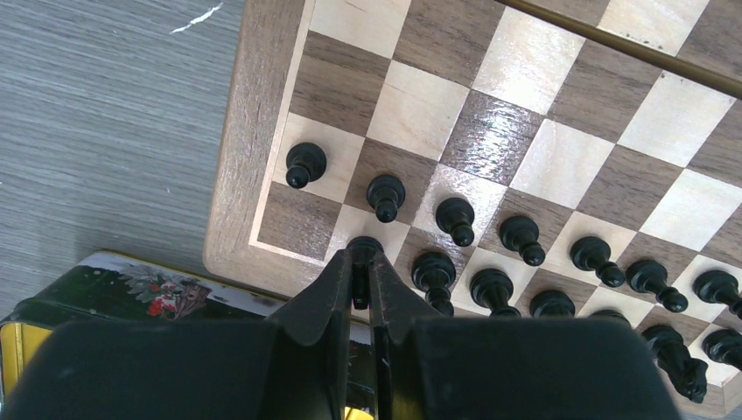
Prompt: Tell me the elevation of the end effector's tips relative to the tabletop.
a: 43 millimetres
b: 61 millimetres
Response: a

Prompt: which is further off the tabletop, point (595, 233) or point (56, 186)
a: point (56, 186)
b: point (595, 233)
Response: b

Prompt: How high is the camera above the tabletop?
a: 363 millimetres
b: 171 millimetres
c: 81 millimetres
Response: b

